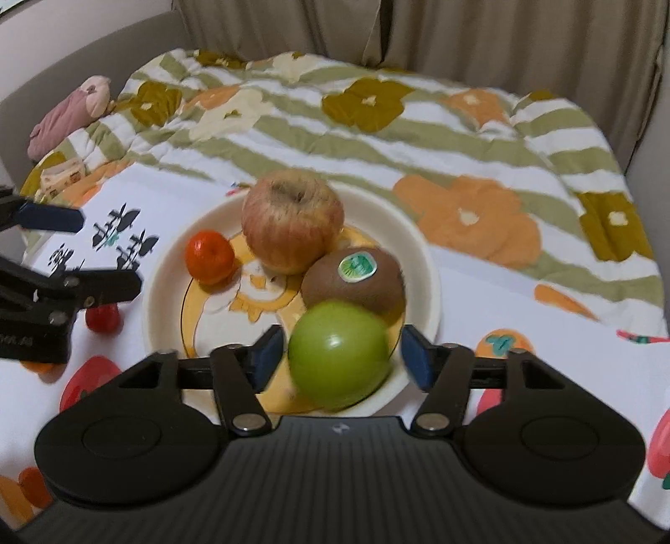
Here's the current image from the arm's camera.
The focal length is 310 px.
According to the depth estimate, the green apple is 0.13 metres from the camera.
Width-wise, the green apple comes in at 0.05 metres.
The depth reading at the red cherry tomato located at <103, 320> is 0.19 metres.
